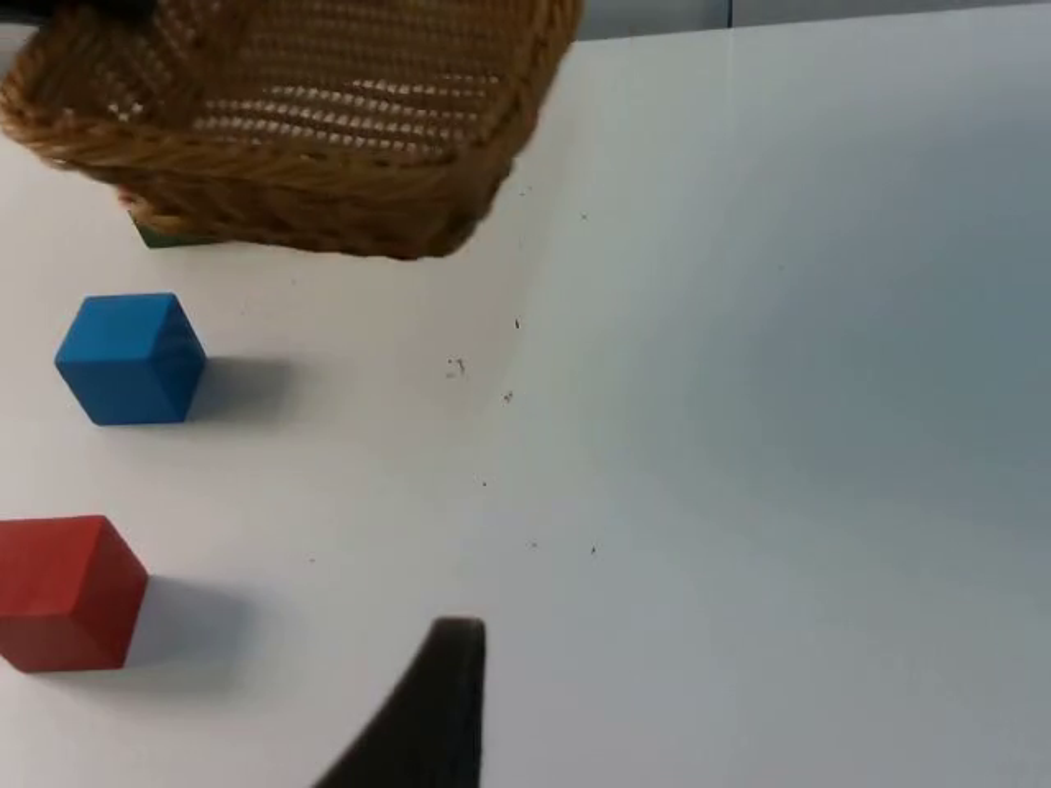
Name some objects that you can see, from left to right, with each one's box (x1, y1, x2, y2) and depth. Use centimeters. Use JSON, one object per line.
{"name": "red cube", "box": [0, 515, 148, 673], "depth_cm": 41.5}
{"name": "blue cube", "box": [56, 294, 207, 425], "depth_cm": 50.4}
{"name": "green cube", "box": [135, 222, 220, 250], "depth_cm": 63.7}

